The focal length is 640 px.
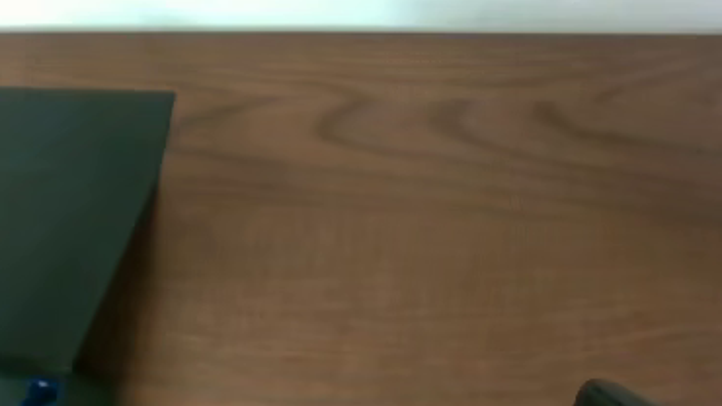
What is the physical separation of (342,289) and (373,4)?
24.2 centimetres

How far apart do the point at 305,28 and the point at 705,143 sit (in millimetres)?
319

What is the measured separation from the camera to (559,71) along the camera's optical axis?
0.526m

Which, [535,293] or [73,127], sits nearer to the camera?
[535,293]

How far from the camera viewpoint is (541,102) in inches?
20.29

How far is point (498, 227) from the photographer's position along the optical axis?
0.476m

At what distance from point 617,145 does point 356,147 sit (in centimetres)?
19.0

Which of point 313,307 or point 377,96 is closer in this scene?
point 313,307

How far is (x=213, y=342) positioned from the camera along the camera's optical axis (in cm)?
44.0

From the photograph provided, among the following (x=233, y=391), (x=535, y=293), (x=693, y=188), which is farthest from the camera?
(x=693, y=188)

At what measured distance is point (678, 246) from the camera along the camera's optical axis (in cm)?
47.2

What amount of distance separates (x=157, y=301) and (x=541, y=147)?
309 mm

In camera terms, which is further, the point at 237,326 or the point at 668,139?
the point at 668,139

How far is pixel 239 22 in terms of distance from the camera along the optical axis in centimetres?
55.5

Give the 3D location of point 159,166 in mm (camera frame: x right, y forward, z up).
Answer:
(-163, 492, 29)

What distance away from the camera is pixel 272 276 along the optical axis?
460 millimetres

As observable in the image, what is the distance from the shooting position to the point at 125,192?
47.4cm

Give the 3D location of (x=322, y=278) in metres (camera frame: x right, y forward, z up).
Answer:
(-0.029, 0.460, -0.054)

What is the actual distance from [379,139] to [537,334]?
0.591 feet

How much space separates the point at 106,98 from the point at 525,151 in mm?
342

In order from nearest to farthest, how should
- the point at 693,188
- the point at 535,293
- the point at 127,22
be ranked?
the point at 535,293
the point at 693,188
the point at 127,22

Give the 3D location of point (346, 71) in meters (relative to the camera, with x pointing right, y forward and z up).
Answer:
(-0.014, 0.527, 0.109)

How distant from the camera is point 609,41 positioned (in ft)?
1.760
